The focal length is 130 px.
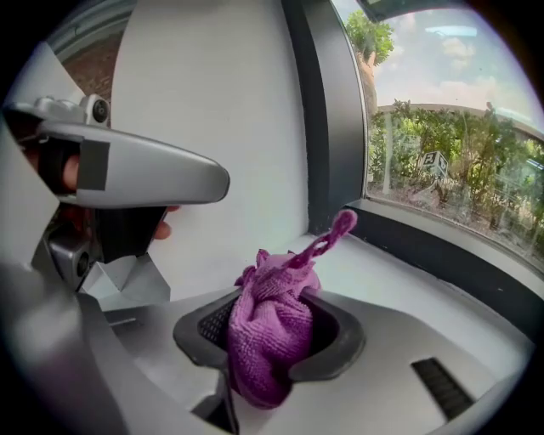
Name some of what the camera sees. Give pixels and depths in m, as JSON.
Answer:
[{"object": "cloth", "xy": [277, 296], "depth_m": 0.078}]

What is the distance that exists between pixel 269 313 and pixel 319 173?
233 millimetres

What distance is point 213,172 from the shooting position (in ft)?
0.24

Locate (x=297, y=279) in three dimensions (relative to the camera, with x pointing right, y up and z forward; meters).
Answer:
(0.018, -0.040, 0.083)

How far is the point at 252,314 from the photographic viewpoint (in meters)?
0.07

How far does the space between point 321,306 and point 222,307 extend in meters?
0.06

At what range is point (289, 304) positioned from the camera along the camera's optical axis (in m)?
0.07

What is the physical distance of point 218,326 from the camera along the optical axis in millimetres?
65

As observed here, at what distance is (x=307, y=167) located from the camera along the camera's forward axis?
0.24 metres

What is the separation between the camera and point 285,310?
0.230ft

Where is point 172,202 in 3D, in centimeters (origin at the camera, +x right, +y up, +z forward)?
(-5.7, 1.1, 6.2)

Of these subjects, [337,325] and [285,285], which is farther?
[285,285]

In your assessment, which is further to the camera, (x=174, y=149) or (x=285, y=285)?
(x=285, y=285)

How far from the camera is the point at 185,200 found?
0.215ft

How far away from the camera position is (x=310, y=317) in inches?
2.67

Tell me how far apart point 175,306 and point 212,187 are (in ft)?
0.25

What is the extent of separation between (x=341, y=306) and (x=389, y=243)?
198mm
